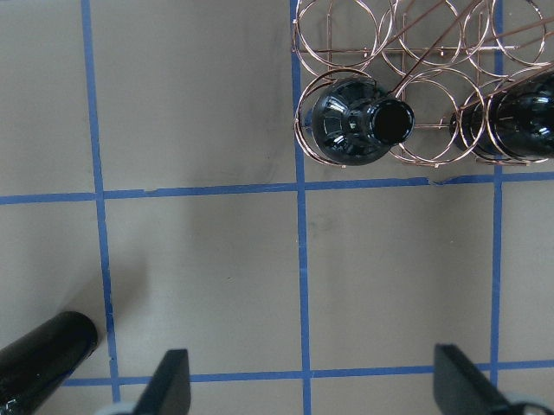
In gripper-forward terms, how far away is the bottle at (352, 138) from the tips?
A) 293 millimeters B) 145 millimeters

B

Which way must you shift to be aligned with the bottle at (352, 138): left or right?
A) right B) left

A

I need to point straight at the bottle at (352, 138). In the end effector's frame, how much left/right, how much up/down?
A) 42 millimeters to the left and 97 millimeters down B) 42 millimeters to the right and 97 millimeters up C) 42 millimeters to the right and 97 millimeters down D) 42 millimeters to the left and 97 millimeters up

B

